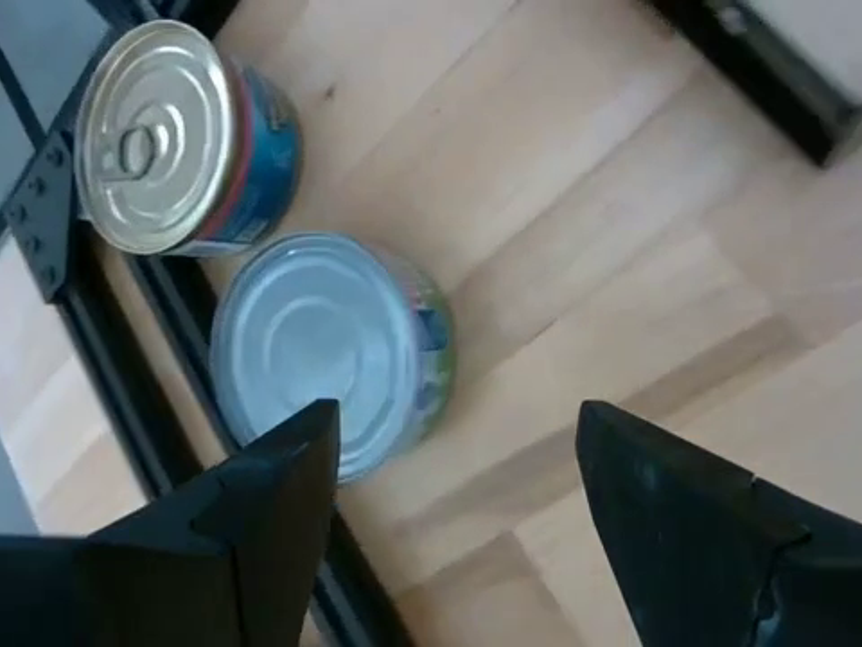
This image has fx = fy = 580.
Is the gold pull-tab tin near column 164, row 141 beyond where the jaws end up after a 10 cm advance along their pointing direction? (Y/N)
Y
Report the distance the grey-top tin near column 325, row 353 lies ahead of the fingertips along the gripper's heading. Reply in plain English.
For the fingertips to be even with the grey-top tin near column 325, row 353, the arm must advance 3 in.
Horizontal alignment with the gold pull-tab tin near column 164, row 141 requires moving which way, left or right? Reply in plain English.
To center on the gold pull-tab tin near column 164, row 141, the arm must translate left.
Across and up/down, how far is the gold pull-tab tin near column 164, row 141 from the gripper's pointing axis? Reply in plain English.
Aligning the claw with the gold pull-tab tin near column 164, row 141 in the tool frame takes 4 in left and 2 in up.
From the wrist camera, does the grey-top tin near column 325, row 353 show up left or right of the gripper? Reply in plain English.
To line up with the grey-top tin near column 325, row 353, the gripper must shift left.
